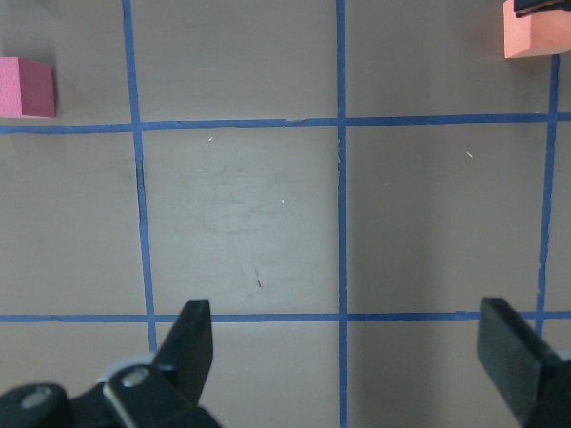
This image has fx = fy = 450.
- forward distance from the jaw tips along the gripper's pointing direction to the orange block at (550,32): 314 mm
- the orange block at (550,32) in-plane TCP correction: right by 214 mm; up by 140 mm
